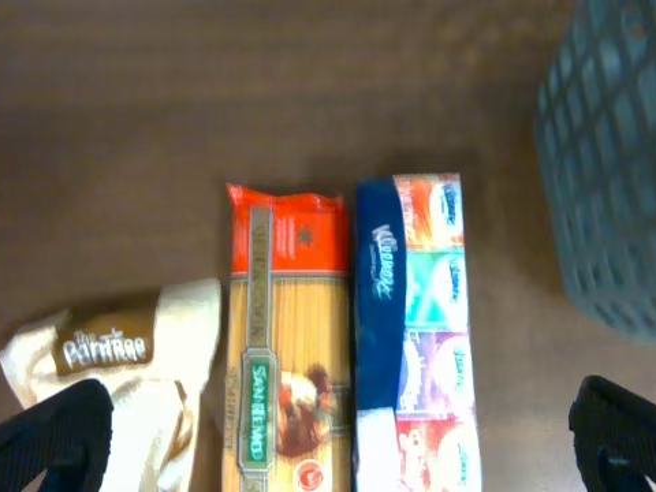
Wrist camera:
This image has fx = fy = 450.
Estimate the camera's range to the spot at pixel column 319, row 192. 0.364 m
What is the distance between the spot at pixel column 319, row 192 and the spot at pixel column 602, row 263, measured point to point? 0.212 m
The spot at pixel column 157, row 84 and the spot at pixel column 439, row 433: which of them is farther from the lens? The spot at pixel column 157, row 84
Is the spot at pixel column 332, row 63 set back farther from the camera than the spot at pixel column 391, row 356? Yep
